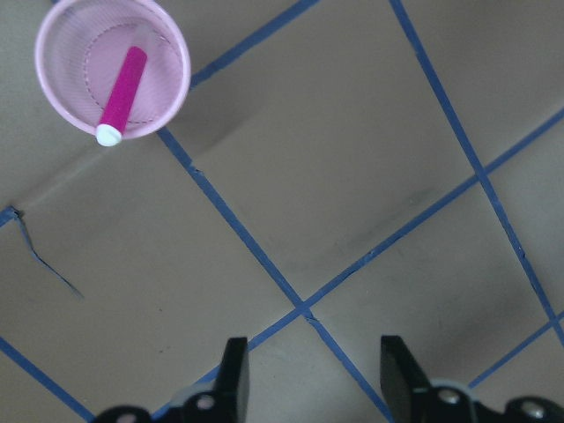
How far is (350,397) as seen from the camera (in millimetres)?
479

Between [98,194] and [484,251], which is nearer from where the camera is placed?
[98,194]

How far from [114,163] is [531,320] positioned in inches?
20.16

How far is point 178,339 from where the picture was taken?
41.4 cm

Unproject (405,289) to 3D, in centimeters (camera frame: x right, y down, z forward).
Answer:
(13.6, 8.7, 45.6)

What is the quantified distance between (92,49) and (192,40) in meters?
0.08

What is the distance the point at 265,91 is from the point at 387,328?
0.29 meters

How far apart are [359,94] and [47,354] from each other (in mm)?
387

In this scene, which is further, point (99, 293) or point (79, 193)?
point (99, 293)

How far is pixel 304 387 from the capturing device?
46.2 centimetres

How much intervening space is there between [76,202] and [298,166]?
0.20m

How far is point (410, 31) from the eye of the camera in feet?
1.25

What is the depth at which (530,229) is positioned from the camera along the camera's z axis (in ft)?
1.55

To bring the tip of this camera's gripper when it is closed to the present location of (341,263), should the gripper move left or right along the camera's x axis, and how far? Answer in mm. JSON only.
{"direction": "right", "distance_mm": 49}

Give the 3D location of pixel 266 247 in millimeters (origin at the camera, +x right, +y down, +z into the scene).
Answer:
(-17, 36, 409)

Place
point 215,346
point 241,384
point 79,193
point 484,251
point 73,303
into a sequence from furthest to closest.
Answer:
point 484,251 → point 215,346 → point 73,303 → point 79,193 → point 241,384

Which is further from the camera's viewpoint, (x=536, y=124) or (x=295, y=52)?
(x=536, y=124)

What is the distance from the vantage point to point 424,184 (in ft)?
1.40

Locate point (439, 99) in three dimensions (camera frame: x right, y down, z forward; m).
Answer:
(0.154, -0.111, 0.406)

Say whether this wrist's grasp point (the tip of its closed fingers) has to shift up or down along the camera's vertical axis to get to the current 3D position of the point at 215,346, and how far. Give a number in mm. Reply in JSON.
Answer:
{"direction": "down", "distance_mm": 83}

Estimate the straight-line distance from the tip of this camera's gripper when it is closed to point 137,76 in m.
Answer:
0.23

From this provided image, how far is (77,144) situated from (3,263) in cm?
12.7

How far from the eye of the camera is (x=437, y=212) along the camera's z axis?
1.443 feet

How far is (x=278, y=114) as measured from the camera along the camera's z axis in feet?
1.24

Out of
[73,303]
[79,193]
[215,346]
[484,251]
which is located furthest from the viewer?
[484,251]

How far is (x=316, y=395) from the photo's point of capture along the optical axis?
46.8 centimetres

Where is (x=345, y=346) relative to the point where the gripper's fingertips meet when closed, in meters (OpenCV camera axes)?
(0.057, 0.094, 0.299)
